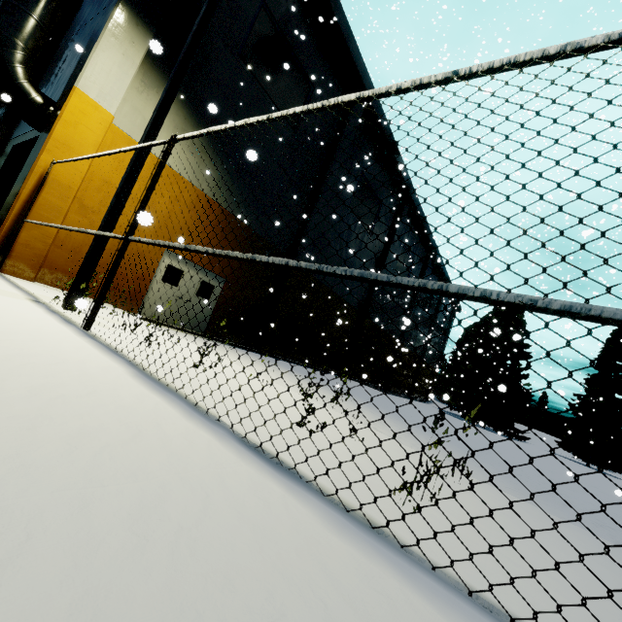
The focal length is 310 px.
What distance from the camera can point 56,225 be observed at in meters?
6.09

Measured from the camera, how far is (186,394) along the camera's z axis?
9.39 ft

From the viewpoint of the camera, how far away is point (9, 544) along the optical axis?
83 centimetres

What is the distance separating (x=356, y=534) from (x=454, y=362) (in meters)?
56.2

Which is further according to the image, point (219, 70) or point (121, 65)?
point (219, 70)

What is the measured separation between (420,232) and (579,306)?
30.7 meters

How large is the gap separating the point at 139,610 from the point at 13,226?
986 centimetres

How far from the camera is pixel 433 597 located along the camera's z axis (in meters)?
1.26

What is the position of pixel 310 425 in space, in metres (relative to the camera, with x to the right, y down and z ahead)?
(-0.01, 1.27, 3.46)

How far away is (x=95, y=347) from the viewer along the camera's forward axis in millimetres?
3406

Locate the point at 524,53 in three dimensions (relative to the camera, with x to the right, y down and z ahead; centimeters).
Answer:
(135, -163, 197)

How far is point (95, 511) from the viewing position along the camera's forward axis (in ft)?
3.50

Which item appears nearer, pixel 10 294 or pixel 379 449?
pixel 379 449

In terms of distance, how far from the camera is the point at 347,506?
5.80 ft

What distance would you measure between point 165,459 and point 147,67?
11975 mm

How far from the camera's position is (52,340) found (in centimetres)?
303

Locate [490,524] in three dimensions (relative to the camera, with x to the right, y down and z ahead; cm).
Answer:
(135, 161, 235)

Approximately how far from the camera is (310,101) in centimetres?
1504

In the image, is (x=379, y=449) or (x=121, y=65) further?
(x=121, y=65)

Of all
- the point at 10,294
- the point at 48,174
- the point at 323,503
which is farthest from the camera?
the point at 48,174

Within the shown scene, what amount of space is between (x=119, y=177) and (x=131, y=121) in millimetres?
1695

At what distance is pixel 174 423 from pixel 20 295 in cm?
490

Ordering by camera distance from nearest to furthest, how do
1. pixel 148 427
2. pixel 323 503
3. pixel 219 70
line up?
pixel 323 503 < pixel 148 427 < pixel 219 70
